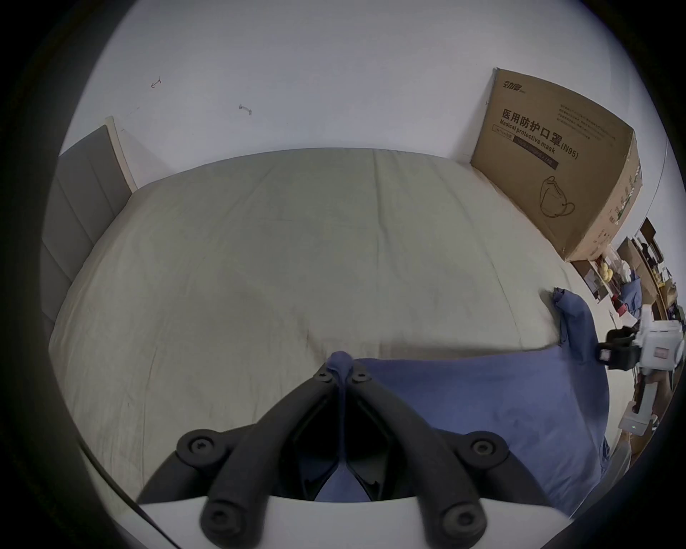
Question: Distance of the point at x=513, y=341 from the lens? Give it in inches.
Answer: 8in

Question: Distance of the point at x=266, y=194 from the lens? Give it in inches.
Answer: 16in

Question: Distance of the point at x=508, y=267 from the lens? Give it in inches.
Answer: 12in

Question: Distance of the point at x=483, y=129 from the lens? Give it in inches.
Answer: 23in

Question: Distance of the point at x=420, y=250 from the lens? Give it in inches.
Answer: 12in

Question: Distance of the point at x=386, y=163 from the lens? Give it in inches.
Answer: 21in

